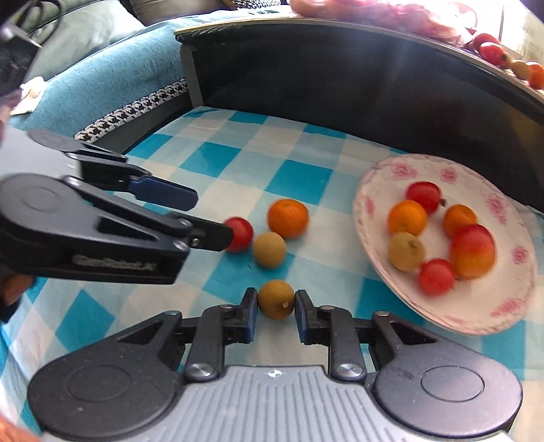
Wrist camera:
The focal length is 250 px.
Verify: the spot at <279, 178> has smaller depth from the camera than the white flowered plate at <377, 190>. No
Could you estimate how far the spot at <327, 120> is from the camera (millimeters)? It's roughly 284 mm from the lens.
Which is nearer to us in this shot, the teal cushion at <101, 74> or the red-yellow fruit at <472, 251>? That would be the red-yellow fruit.
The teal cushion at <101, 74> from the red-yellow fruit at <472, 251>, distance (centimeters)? Straight line: 44.9 cm.
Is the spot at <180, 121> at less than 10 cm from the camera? No
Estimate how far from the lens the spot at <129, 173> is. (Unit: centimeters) Estimated at 13.9 cm.
